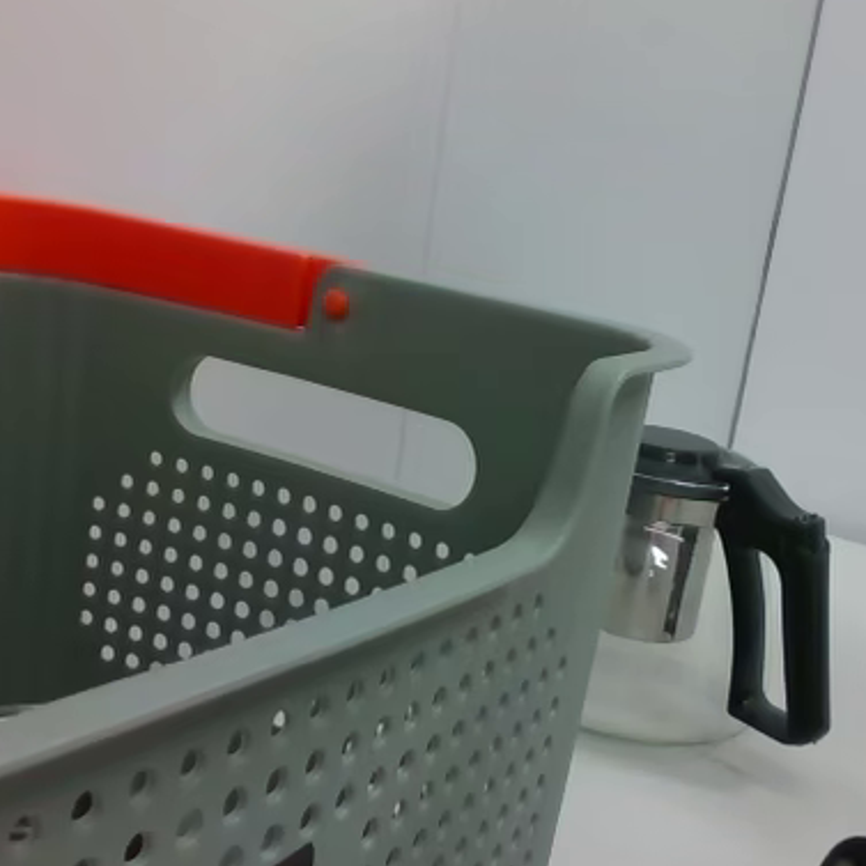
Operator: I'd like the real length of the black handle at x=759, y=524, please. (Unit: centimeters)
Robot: 10.6 centimeters
